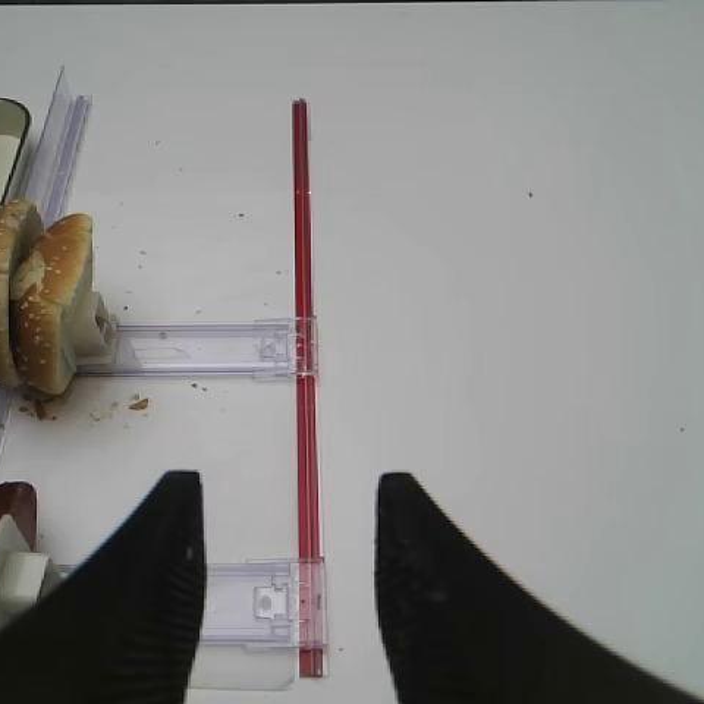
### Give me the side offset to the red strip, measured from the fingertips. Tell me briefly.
Looks like 0.009 meters to the right.

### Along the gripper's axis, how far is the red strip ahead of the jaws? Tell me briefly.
Around 0.239 meters forward.

